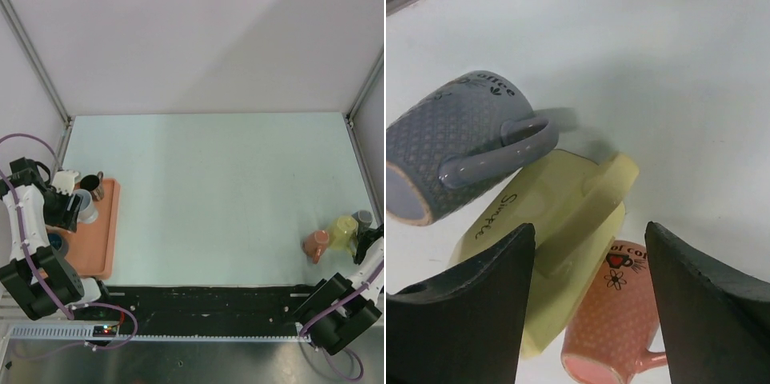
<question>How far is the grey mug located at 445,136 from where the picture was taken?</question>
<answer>15.3 centimeters</answer>
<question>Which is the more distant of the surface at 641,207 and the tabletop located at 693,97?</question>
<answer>The surface at 641,207</answer>
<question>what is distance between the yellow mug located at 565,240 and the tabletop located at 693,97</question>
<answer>9.7 centimeters</answer>
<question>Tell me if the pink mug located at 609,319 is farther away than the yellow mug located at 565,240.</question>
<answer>Yep</answer>
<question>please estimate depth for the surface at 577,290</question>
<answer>16.0 centimeters</answer>
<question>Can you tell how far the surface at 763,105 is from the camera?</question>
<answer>14.5 centimeters</answer>
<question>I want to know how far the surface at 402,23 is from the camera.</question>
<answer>20.4 centimeters</answer>
